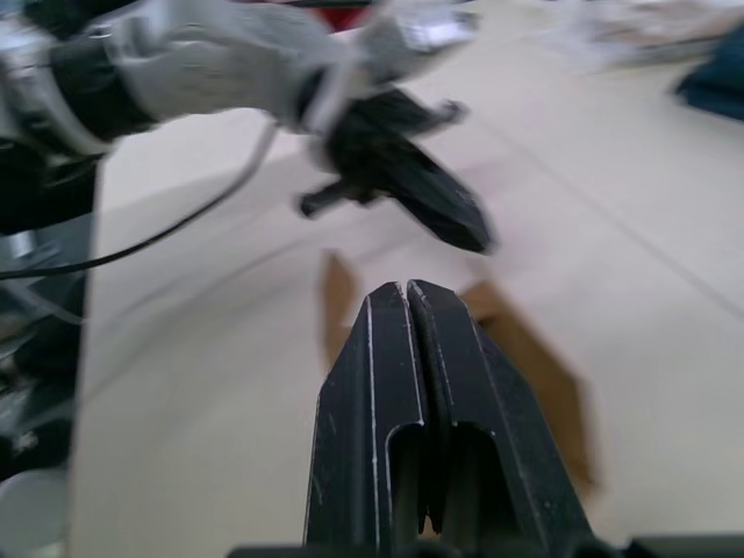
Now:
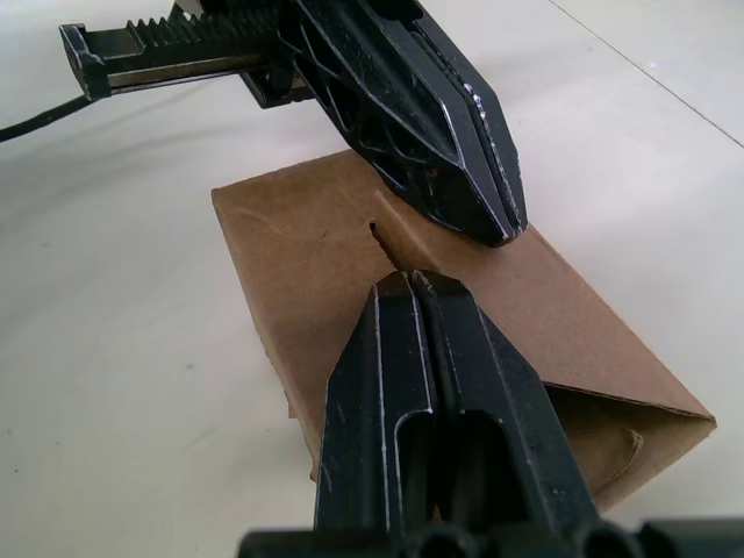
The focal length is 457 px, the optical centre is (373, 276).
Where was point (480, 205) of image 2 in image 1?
on the gripper
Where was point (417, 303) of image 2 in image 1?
on the gripper
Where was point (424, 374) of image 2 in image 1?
on the gripper
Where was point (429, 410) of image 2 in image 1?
on the gripper
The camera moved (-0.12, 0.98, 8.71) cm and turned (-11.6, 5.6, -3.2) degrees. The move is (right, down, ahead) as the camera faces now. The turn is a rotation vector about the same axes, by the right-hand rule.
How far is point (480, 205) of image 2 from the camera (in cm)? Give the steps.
Same point in image 1: it moves with the camera, so can't triangulate
Depth ~ 9.3 cm
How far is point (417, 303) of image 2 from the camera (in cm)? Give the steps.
Same point in image 1: it moves with the camera, so can't triangulate
Depth ~ 8.4 cm
